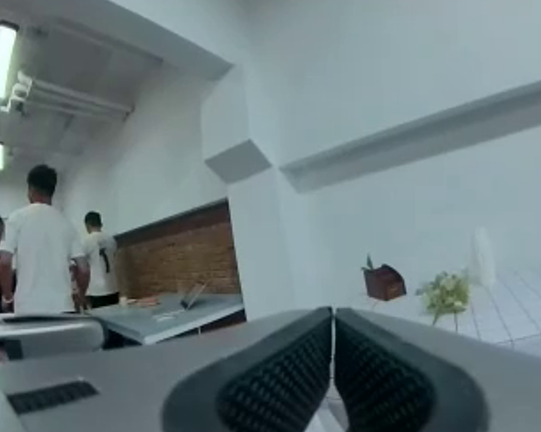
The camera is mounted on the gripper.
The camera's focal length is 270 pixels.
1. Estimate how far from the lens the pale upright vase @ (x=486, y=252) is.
73.9 cm
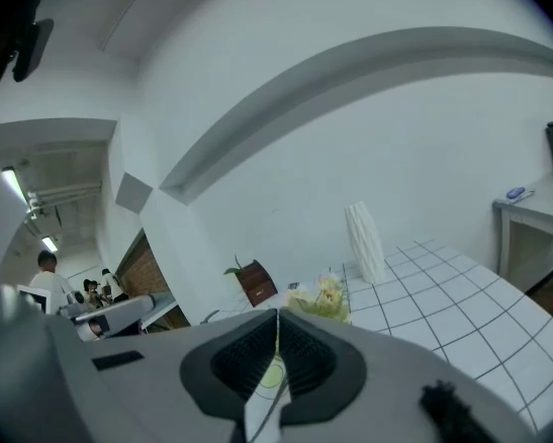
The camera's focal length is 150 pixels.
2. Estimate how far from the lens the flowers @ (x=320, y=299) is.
23.6 cm
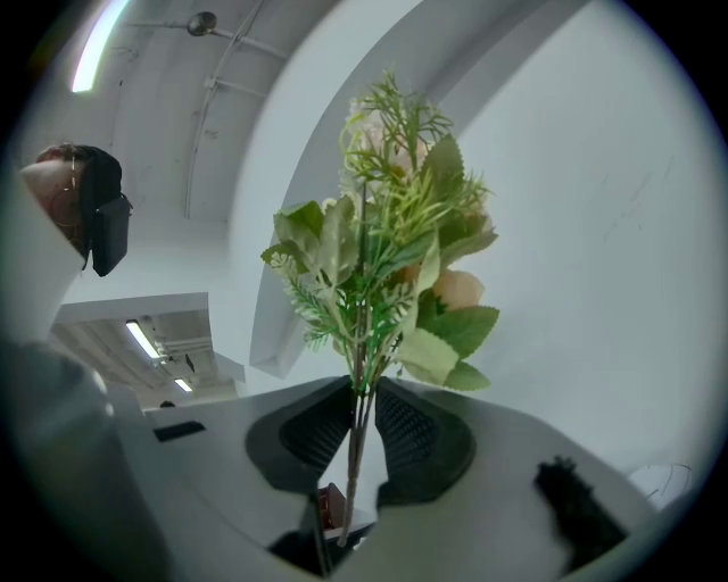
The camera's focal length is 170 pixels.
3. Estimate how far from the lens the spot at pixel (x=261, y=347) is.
75.1 cm
